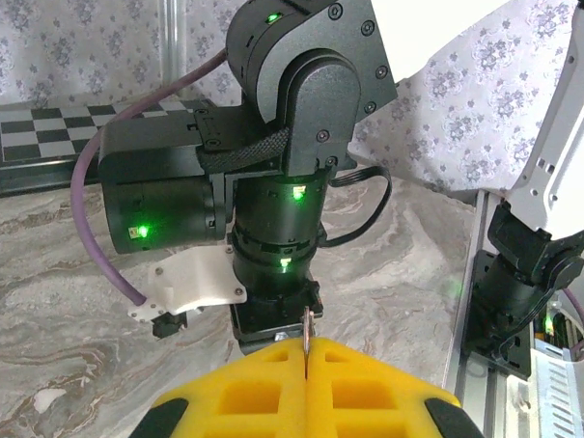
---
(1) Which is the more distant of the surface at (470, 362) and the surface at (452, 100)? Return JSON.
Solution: {"estimate": "surface at (452, 100)"}
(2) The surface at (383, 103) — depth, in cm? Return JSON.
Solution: {"estimate_cm": 19.0}
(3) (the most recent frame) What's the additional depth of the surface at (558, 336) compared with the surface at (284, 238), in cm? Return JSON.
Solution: {"estimate_cm": 21.2}
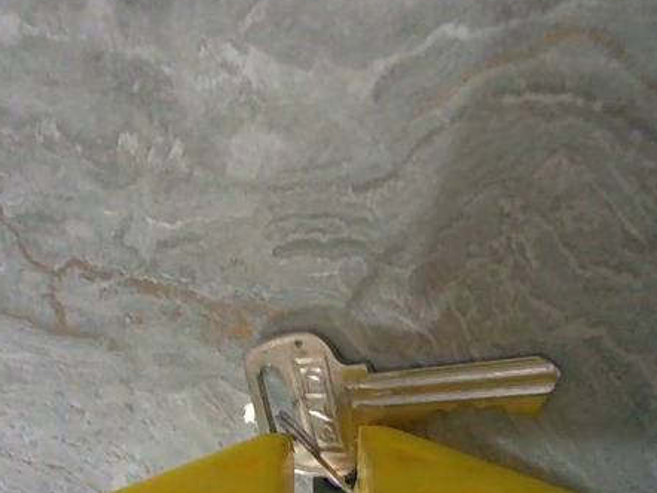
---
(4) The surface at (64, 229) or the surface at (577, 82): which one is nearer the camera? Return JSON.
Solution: {"estimate": "surface at (577, 82)"}
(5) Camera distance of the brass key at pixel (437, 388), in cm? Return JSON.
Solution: {"estimate_cm": 8.8}
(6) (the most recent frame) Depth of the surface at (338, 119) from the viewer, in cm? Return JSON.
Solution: {"estimate_cm": 8.4}
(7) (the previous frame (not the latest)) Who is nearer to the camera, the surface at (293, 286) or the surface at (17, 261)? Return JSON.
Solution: {"estimate": "surface at (293, 286)"}
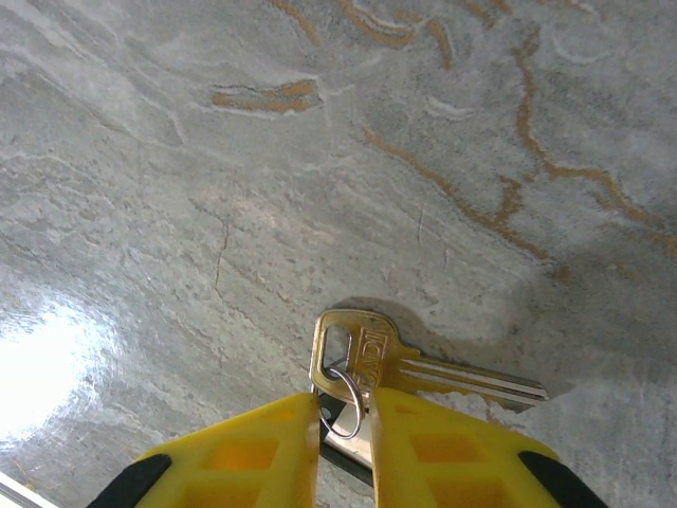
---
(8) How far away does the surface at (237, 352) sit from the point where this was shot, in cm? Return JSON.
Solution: {"estimate_cm": 11.2}
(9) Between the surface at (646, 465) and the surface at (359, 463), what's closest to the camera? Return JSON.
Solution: {"estimate": "surface at (646, 465)"}
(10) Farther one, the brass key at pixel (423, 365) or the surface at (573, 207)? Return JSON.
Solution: {"estimate": "brass key at pixel (423, 365)"}
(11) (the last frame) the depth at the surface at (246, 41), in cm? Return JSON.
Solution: {"estimate_cm": 8.1}
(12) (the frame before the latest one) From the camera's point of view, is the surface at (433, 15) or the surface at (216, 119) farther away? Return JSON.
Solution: {"estimate": "surface at (216, 119)"}
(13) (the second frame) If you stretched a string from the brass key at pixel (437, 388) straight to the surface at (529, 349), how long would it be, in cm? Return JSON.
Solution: {"estimate_cm": 1.5}
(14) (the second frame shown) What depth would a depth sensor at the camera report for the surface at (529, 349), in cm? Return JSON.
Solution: {"estimate_cm": 8.0}
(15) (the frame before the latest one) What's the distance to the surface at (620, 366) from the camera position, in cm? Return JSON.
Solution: {"estimate_cm": 7.5}
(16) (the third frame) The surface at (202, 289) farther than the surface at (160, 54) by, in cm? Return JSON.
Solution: {"estimate_cm": 2.0}
